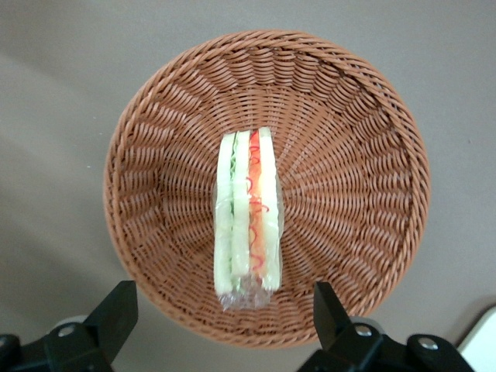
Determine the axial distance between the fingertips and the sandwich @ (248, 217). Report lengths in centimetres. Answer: The sandwich @ (248, 217): 6.6 cm.
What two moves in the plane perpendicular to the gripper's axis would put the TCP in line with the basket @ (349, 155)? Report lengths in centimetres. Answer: Go 11.2 cm right and 6.3 cm up.
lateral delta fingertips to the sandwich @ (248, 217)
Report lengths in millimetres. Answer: 11 mm right or so.
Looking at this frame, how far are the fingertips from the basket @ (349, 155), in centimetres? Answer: roughly 19.7 cm
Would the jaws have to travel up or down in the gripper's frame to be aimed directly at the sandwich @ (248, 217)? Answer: Move the gripper up.
